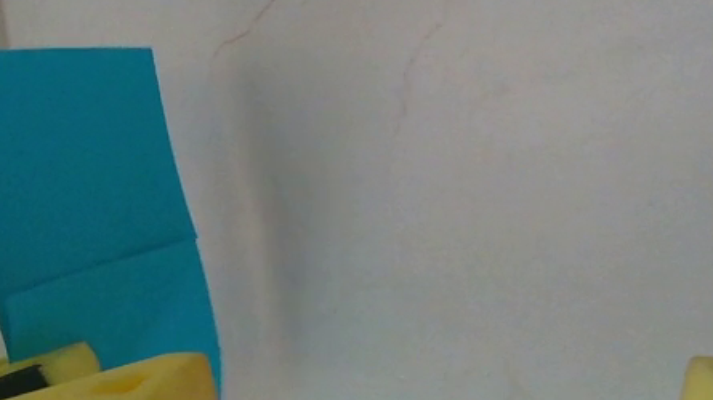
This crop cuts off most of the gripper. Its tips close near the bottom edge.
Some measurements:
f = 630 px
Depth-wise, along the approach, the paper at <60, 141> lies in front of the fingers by 6.9 inches.
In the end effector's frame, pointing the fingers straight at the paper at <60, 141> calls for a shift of 6.6 inches left and 1.7 inches down.
